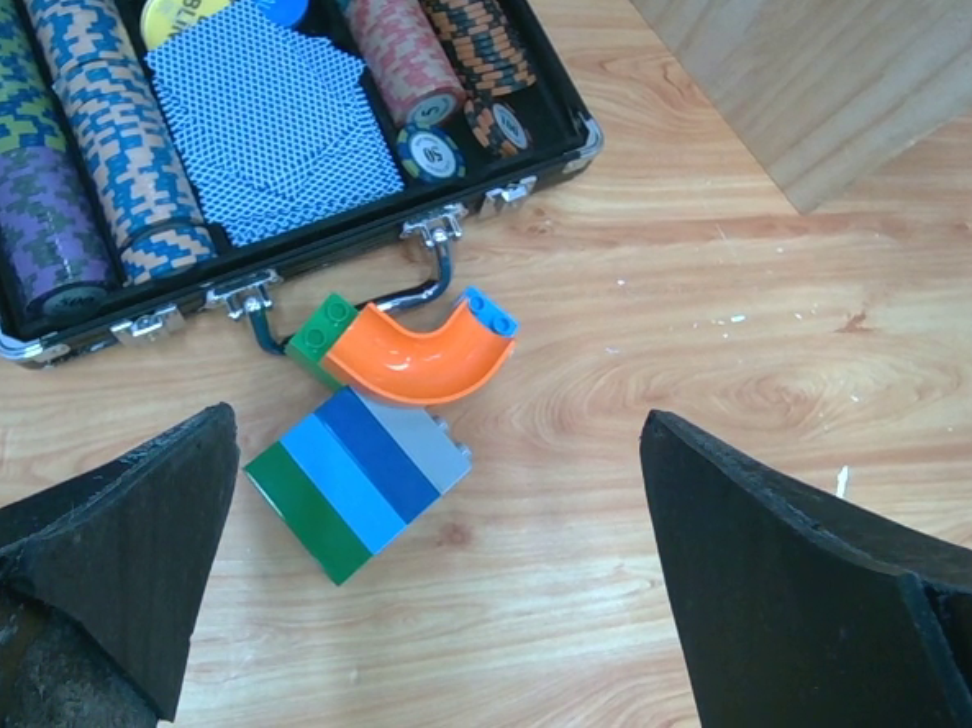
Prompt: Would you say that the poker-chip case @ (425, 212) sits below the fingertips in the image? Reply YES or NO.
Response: NO.

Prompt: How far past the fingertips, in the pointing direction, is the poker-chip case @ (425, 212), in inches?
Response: 7.1

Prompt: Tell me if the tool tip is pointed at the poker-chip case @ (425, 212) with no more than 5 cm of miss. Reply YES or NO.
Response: NO.

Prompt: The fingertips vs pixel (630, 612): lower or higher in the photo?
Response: Higher.

